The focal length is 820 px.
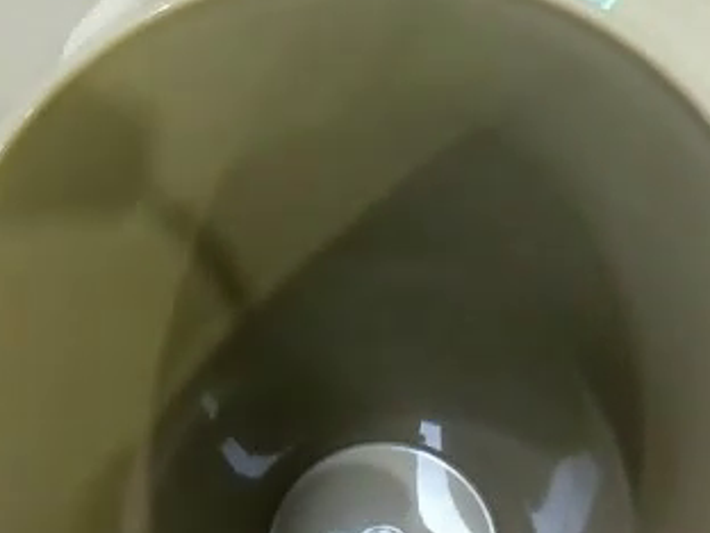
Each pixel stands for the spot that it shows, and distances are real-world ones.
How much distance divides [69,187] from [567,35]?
0.07 m

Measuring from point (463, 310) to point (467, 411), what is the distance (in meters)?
0.03

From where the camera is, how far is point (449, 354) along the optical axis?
0.15 m

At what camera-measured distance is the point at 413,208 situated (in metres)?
0.13

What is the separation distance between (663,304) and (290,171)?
59 mm

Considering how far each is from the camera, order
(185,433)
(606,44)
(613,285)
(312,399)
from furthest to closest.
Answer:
1. (312,399)
2. (185,433)
3. (613,285)
4. (606,44)

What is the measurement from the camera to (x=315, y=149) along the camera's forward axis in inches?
4.93

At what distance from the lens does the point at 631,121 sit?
102 mm

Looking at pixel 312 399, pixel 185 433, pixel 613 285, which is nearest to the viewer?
pixel 613 285

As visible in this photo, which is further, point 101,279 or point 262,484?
point 262,484

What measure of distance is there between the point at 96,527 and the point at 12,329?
0.03 metres

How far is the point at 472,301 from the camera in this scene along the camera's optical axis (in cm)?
14.5

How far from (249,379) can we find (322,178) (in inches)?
1.70

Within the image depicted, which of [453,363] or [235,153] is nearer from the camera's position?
[235,153]

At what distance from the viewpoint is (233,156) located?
4.79 inches

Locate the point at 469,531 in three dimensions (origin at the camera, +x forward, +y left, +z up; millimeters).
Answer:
(162, -23, -54)

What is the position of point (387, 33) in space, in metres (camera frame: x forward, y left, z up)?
(0.110, -0.005, 0.032)

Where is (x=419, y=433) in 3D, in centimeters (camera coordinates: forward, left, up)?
(16.9, -1.3, -3.5)

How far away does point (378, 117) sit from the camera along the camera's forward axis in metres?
0.12

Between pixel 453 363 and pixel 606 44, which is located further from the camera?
pixel 453 363

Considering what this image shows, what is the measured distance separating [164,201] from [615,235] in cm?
6.6

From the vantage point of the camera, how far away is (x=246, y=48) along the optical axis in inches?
4.35

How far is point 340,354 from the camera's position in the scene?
0.515ft
